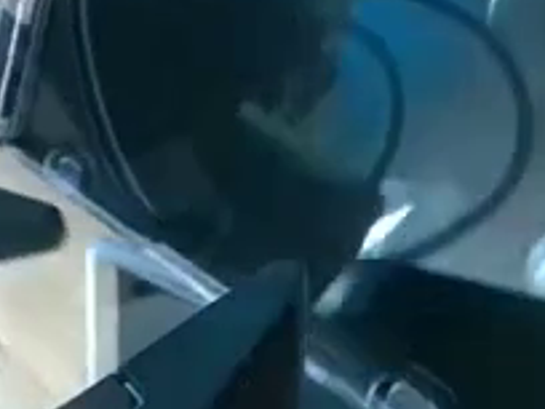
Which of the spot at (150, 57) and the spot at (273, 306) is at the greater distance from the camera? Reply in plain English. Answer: The spot at (150, 57) is the more distant one.
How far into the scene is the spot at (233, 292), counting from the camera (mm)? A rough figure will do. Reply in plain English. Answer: It's about 96 mm away.
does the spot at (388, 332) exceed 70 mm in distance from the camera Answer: yep
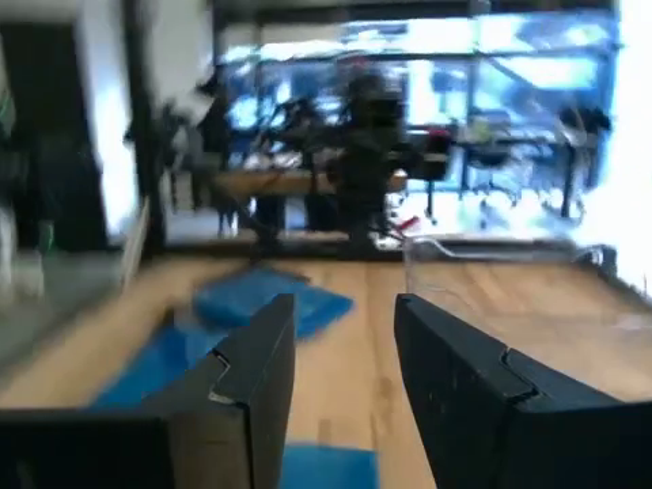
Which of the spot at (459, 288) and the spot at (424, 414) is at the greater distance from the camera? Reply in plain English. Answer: The spot at (459, 288) is the more distant one.
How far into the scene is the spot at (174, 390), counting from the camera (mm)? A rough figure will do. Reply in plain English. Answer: It's about 61 mm away.
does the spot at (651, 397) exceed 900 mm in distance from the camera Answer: nope
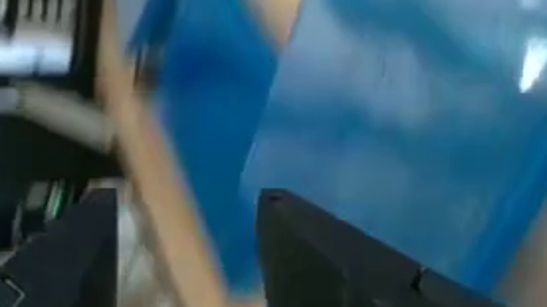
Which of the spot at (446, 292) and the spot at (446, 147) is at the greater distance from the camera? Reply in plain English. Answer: The spot at (446, 147) is the more distant one.
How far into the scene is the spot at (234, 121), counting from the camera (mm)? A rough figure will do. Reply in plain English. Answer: It's about 397 mm away.
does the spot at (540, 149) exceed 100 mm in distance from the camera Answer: yep
